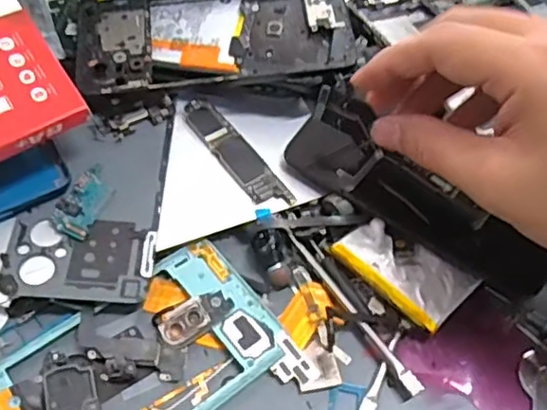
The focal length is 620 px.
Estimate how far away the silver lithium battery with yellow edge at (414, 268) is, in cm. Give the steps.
Edges: (341, 237), (457, 308)
Actual span ≈ 6.8 cm
Apparent span = √((457 - 341)² + (308 - 237)²) = 136 px
Distance = focal length · actual span / apparent span = 620 · 6.8 / 136 = 31.0 cm
